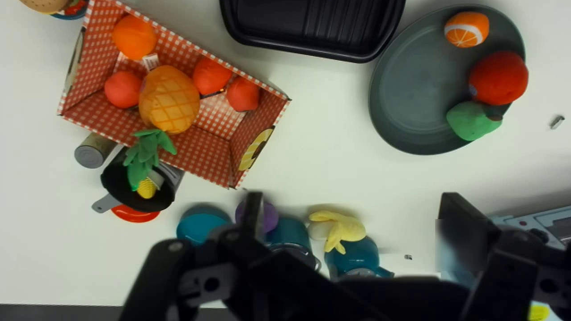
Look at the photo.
Which is at a greater distance from the camera, the spot at (34, 90) or the spot at (19, 259)?
Answer: spot at (19, 259)
I need to know which is nearer the camera, the spot at (257, 121) or the spot at (90, 302).
Answer: spot at (257, 121)
How far back from the lens is the spot at (52, 255) in inches? Number only.
Answer: 28.0
Please estimate how far the spot at (257, 121) lies from the spot at (19, 259). Report lengths in inches. Number only.
Answer: 24.7
How far from the camera would you say the spot at (29, 122) is in inches? Number only.
Answer: 21.3
